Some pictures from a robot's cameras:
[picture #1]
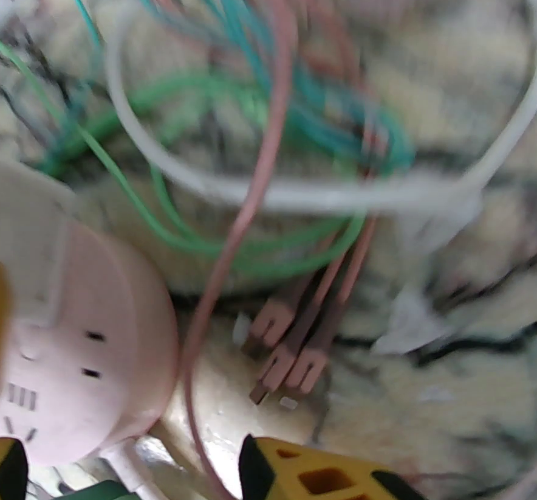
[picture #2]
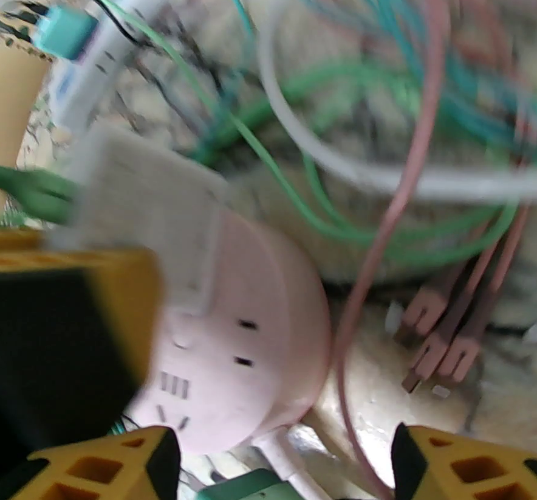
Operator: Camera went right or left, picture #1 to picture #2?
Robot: left
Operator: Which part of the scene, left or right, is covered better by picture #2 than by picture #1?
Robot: left
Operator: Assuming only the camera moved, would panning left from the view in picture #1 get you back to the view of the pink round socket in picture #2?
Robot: yes
